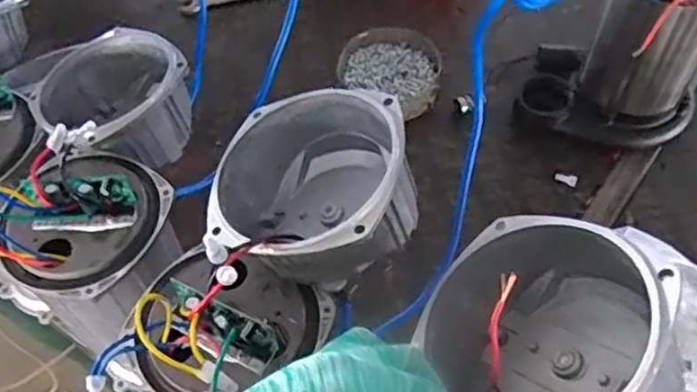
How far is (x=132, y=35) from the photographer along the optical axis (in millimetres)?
619

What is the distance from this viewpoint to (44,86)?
22.73 inches

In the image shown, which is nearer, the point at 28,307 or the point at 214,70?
the point at 28,307

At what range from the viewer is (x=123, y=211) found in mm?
490

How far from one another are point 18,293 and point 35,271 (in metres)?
0.278

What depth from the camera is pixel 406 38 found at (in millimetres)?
908

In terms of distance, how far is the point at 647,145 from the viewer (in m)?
0.795

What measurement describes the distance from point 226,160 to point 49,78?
9.71 inches

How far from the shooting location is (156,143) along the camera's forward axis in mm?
559

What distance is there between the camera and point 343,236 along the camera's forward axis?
373 mm

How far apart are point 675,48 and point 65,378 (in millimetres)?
1504

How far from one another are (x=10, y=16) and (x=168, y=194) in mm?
358

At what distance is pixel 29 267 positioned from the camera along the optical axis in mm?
468

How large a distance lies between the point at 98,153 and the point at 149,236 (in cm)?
9.7

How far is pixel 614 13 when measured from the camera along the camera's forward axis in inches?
28.28

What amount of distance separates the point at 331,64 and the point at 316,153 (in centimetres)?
42.6

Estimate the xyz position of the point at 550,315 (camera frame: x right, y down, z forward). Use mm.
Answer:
(129, 77, 407)

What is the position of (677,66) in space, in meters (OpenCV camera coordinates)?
(0.365, -0.143, 0.731)

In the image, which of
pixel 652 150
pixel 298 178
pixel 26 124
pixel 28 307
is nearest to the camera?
pixel 298 178

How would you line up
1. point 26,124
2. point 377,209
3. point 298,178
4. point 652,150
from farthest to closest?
point 652,150 → point 26,124 → point 298,178 → point 377,209

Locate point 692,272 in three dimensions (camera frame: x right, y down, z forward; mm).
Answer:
(300, 68, 562)

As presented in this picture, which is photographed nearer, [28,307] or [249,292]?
[249,292]

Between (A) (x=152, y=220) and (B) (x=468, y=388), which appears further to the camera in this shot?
(A) (x=152, y=220)
